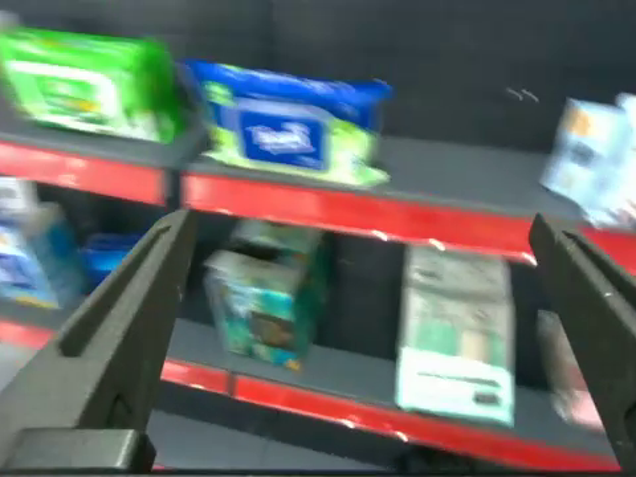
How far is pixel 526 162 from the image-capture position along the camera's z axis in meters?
0.50

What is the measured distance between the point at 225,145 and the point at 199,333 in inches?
16.73

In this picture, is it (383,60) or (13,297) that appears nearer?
(383,60)

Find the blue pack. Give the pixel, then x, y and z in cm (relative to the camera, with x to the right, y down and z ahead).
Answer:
(288, 126), at (-2.8, -10.9, 42.8)

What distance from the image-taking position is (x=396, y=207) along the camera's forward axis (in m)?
0.44

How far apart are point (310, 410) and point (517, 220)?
0.45m

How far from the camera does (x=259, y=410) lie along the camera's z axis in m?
1.01

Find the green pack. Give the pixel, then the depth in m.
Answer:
(84, 80), 0.488 m

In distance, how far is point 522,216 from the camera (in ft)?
1.35

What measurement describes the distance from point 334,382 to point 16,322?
600 millimetres

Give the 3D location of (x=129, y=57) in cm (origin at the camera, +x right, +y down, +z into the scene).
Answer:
(-19.9, -19.1, 47.2)

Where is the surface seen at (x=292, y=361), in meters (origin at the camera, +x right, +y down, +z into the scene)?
(-0.040, 0.198, 0.702)

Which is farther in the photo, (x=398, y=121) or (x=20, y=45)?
(x=398, y=121)

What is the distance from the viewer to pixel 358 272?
84.1 cm

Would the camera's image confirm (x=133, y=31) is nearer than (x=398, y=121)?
No

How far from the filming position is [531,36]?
1.928ft

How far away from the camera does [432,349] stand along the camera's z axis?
66.9 centimetres

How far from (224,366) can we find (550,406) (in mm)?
526

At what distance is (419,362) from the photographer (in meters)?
0.66
